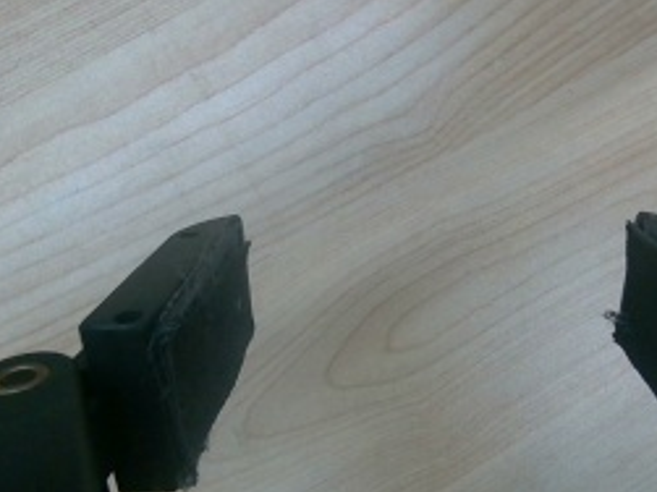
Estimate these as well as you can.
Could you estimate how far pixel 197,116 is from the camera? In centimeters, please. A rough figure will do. It's 19 cm away.
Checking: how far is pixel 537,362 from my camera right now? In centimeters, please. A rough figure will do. 17 cm.
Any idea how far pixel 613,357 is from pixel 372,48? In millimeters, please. Looks like 129 mm.
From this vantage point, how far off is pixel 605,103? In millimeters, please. Approximately 183 mm.
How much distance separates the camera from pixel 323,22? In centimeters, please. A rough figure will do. 20 cm or so.
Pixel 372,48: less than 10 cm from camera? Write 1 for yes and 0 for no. 0
